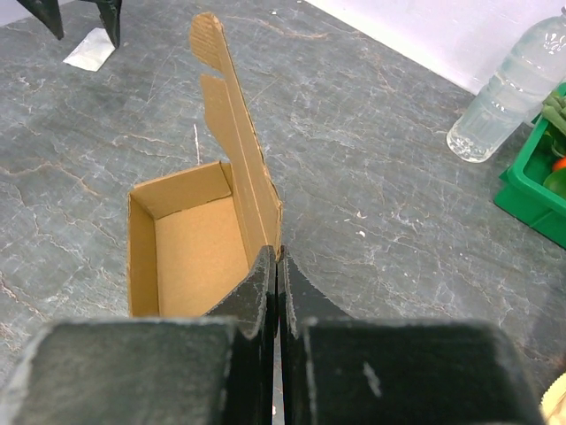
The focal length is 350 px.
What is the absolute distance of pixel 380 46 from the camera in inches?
23.59

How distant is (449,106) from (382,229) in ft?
0.887

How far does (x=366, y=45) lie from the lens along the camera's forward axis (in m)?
0.596

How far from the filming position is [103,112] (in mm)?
447

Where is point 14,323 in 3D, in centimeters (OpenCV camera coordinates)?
(-23.8, 9.9, 30.5)

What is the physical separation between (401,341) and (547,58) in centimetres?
45.3

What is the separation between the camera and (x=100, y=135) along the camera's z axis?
1.398 ft

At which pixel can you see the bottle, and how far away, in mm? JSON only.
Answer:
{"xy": [504, 93], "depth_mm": 396}

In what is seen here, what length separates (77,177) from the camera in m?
0.391

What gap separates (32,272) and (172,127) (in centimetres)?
22.8

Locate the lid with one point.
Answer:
[237,133]

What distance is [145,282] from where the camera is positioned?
1.016 ft

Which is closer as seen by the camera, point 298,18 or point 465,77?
point 465,77

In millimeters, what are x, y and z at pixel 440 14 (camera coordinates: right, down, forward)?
(254, -316, 546)

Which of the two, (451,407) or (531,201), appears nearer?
(451,407)

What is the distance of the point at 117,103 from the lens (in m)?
0.458

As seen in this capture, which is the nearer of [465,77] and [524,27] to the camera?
[524,27]

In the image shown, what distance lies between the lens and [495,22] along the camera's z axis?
0.509m

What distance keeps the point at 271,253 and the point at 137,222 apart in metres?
0.236

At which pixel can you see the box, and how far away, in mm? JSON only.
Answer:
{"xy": [181, 243], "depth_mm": 349}
